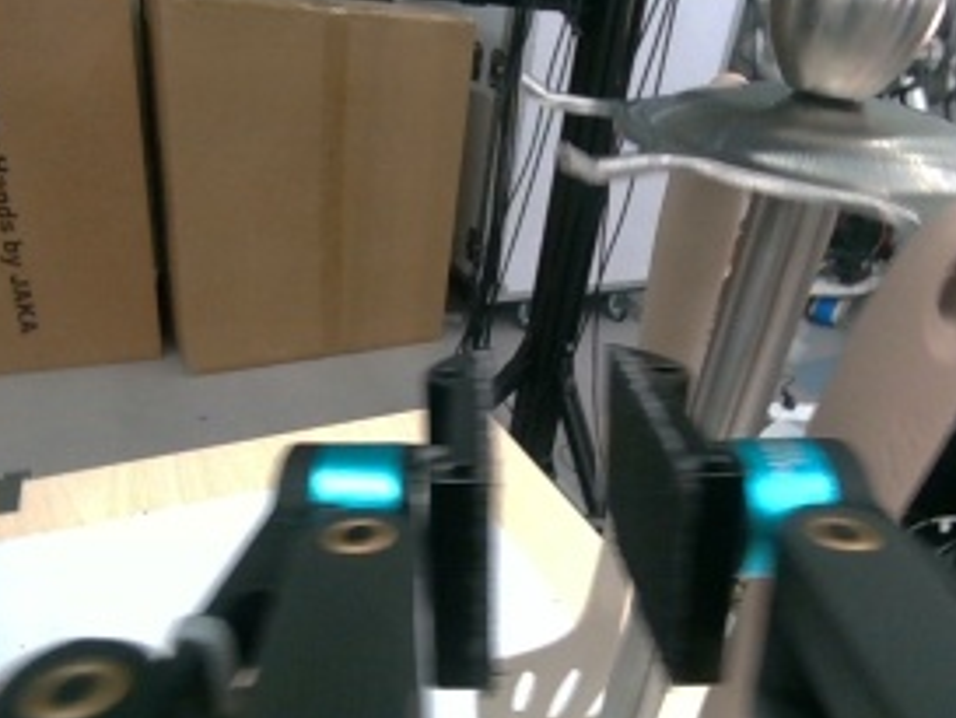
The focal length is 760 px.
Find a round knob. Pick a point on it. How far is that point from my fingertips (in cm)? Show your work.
Where the fingertips would meet: at (533, 431), depth ≈ 11.2 cm
Round knob: at (856, 15), depth ≈ 14.1 cm
Ahead = object depth - fingertip depth = 14.1 - 11.2 = 2.9 cm
Right of the fingertips ≈ 6.3 cm
Down from the fingertips ≈ -7.6 cm
Straight-line distance = √(ahead² + right² + down²) = √(2.9² + 6.3² + (-7.6)²) = 10.3 cm
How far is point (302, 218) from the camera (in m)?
1.881
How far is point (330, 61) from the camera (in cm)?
172.7
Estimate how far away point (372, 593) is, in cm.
6.1
